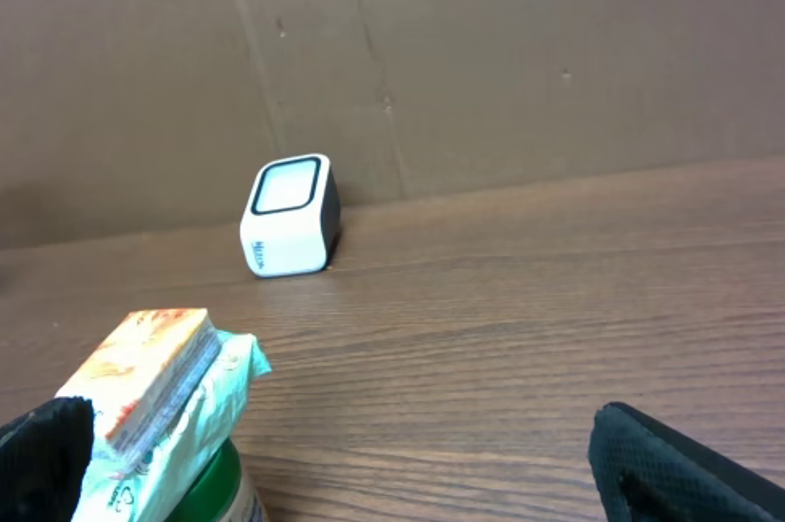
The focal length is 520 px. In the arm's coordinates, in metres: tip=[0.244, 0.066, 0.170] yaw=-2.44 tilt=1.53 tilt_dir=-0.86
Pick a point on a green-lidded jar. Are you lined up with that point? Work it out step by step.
Green-lidded jar: pixel (221, 503)
Where the gripper would land if lowered vertically: below the image
Gap right in the image ≈ -0.088 m
Gap up in the image ≈ 0.083 m
Image right, in the arm's axes = (cos(yaw), sin(yaw)) = (cos(-2.44), sin(-2.44)) = (-0.764, -0.645)
Image up, in the arm's axes = (-sin(yaw), cos(yaw)) = (0.645, -0.764)
Move = gap right · image right + gap up · image up = -0.088 · (-0.764, -0.645) + 0.083 · (0.645, -0.764) = (0.121, -0.007) m
New position = tip + move = (0.244, 0.066) + (0.121, -0.007) = (0.365, 0.059) m
Length of the move = √(0.121² + (-0.007)²) = 0.121 m
Lined up (within 0.02 m)? 0.121 ≥ 0.02, so no
